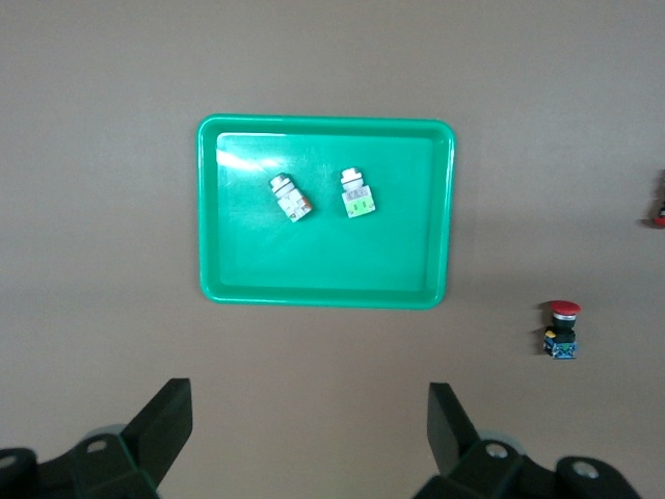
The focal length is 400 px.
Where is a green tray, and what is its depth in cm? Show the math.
Position in the image: (324, 125)
Opposite edges: (198, 209), (451, 215)
Span in the image = √((451 − 198)² + (215 − 209)²) = 253 px
Real span ≈ 34.1 cm
Depth = focal length × real span / span in the image = 400 × 34.1 / 253 = 53.9 cm
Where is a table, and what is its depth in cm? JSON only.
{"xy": [309, 426], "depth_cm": 61.8}
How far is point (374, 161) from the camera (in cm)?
54.9
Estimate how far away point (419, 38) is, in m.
0.522
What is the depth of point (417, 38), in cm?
52.2
